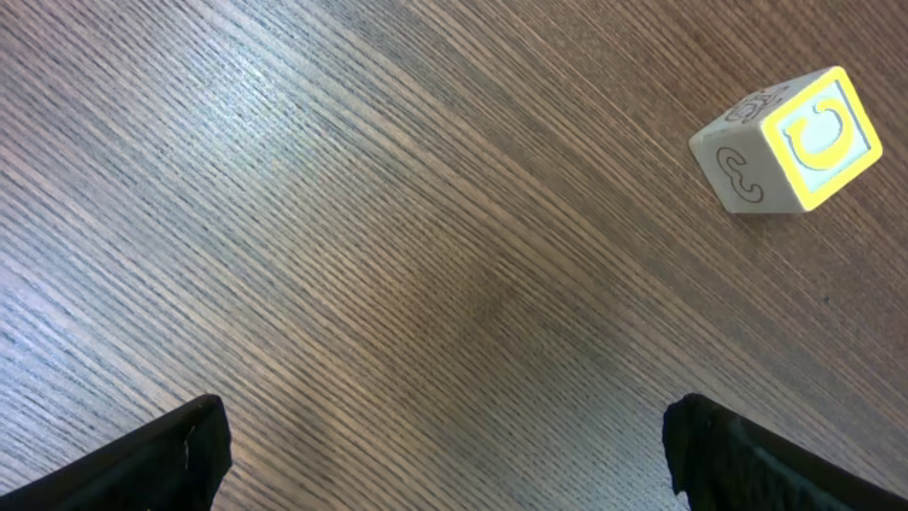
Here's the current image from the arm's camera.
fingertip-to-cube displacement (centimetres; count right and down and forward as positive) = (9.2, -4.5, 5.5)
